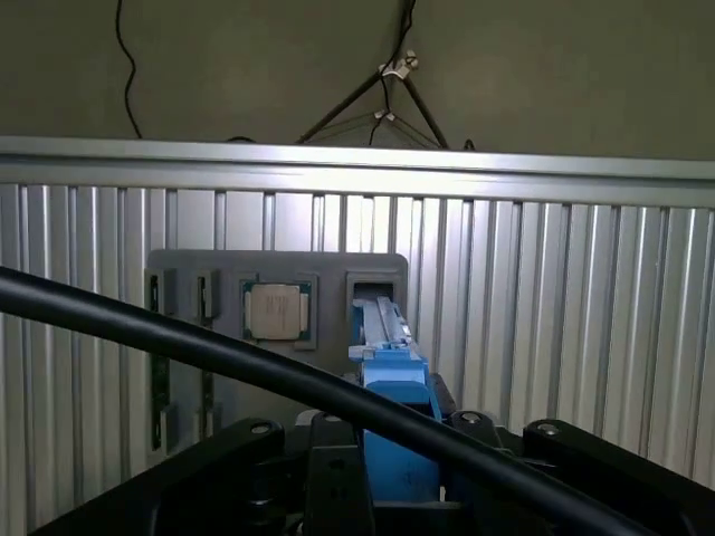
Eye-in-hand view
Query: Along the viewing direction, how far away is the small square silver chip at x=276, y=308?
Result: 13.2in
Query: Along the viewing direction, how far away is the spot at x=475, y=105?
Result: 47.0in
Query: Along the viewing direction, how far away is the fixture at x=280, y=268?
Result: 13.6in
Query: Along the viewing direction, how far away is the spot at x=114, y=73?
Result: 46.0in
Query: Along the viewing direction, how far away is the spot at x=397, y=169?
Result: 13.9in
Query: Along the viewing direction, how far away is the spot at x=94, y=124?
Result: 46.1in
